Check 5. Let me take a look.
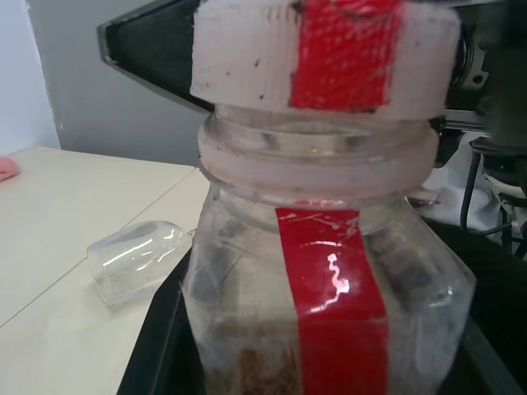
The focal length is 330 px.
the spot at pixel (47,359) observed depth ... 242 mm.
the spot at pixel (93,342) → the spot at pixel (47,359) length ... 32 mm.
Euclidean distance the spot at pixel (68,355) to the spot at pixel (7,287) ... 121 mm.
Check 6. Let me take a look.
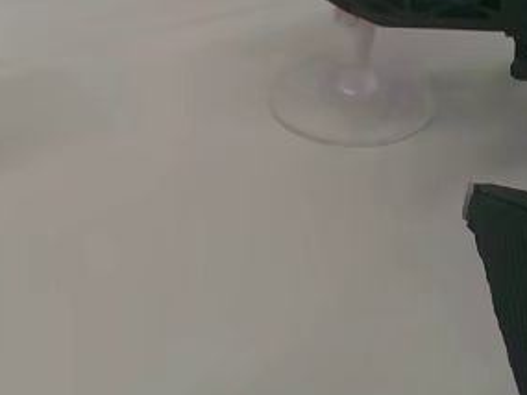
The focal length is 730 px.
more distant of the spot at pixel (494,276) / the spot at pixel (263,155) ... The spot at pixel (263,155).
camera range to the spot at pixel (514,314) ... 96 mm.
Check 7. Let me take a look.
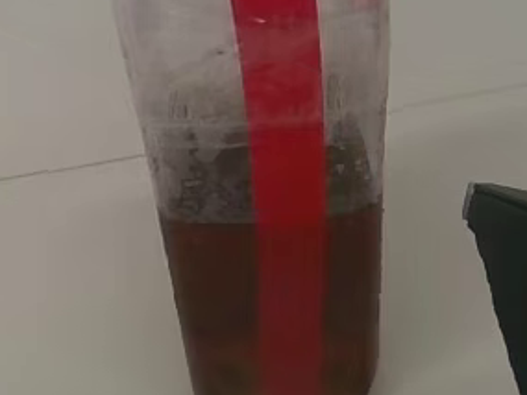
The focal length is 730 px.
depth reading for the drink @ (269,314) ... 146 mm.
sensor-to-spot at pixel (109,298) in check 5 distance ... 287 mm.
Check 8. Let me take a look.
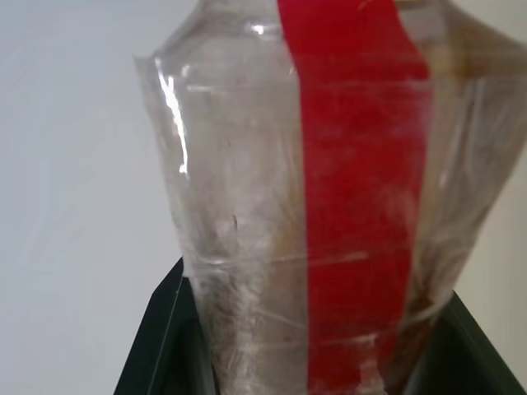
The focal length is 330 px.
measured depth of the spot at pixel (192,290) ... 72 mm.
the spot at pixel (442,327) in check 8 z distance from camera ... 70 mm.
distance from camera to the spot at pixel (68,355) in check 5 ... 246 mm.
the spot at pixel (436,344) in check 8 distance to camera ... 71 mm.
